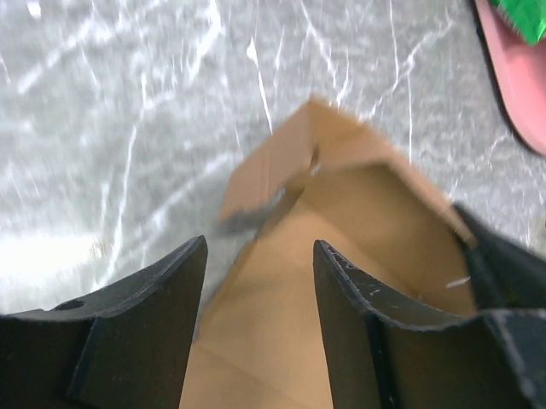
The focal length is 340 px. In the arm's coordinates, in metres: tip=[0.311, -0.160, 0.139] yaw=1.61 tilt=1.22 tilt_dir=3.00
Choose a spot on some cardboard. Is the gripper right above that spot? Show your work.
Cardboard: at (355, 196)
Spot straight below the gripper: (192, 271)
Offset right in the image ≈ 0.107 m
Offset up in the image ≈ 0.060 m
Image right, in the arm's axes = (cos(yaw), sin(yaw)) = (cos(1.61), sin(1.61)) = (-0.039, 0.999)
Image up, in the arm's axes = (-sin(yaw), cos(yaw)) = (-0.999, -0.039)
Move = offset right × image right + offset up × image up = 0.107 × (-0.039, 0.999) + 0.060 × (-0.999, -0.039) = (-0.064, 0.105) m
Goal = tip + move = (0.311, -0.160) + (-0.064, 0.105) = (0.247, -0.055) m
Length of the move = √((-0.064)² + 0.105²) = 0.123 m
Lined up (within 0.02 m)? 0.123 ≥ 0.02, so no
